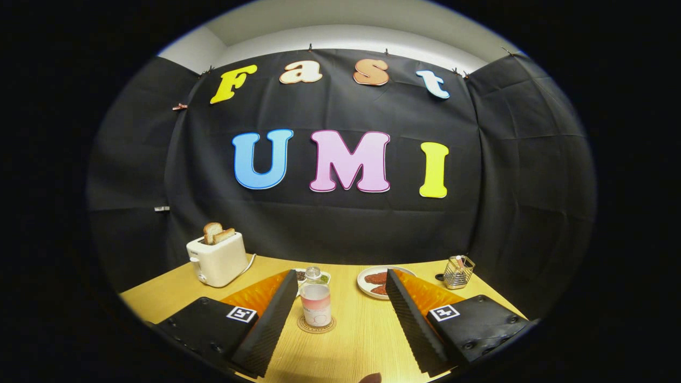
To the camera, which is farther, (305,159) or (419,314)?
(305,159)

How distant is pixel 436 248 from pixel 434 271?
23.9 cm

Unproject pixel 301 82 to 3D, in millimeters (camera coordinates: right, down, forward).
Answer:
(-202, -638, 723)

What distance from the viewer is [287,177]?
730 mm

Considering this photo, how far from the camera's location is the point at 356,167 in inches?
28.54

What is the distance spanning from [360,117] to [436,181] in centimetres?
47.5

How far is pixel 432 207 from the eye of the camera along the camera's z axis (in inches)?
28.71

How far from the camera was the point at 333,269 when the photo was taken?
55.9cm

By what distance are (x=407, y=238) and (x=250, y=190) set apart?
2.470 feet

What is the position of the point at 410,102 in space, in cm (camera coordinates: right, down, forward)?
(34.3, -51.0, 72.4)

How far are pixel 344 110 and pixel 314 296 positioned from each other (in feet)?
2.580

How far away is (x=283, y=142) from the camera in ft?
2.382

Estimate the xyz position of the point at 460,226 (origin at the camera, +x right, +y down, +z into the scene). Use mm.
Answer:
(604, 195, 732)

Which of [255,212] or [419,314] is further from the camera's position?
[255,212]

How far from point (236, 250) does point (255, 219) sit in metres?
0.261

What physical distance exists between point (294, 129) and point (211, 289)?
782 millimetres

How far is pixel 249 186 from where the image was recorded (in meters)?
0.733

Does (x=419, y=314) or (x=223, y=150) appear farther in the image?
(x=223, y=150)

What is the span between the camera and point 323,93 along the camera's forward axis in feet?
2.376

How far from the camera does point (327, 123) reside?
2.379 ft

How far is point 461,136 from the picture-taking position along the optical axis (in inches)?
28.47
